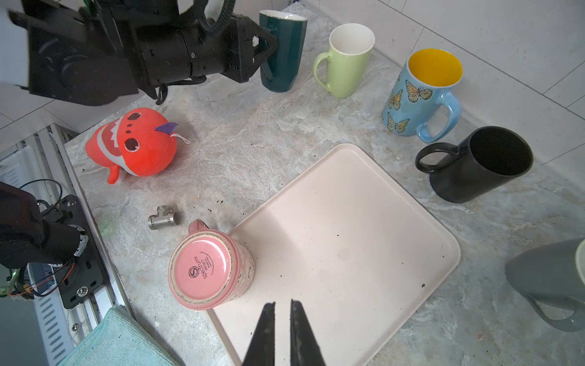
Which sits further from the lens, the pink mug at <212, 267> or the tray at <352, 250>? tray
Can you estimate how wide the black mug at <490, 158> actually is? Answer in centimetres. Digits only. 8.1
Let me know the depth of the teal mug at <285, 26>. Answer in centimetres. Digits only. 33.4
